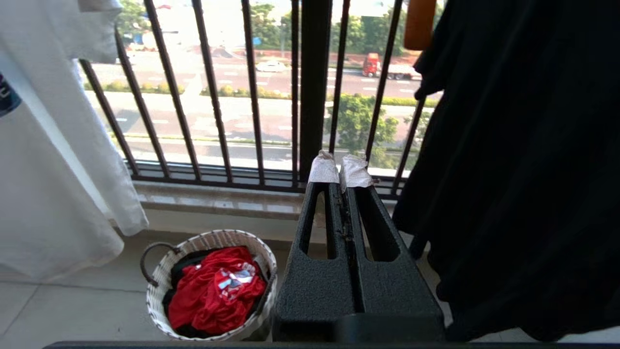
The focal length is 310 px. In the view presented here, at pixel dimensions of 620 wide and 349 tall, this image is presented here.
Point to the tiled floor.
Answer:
(72, 310)

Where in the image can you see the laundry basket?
(160, 310)

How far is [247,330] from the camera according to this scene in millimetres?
811

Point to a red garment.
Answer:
(213, 291)
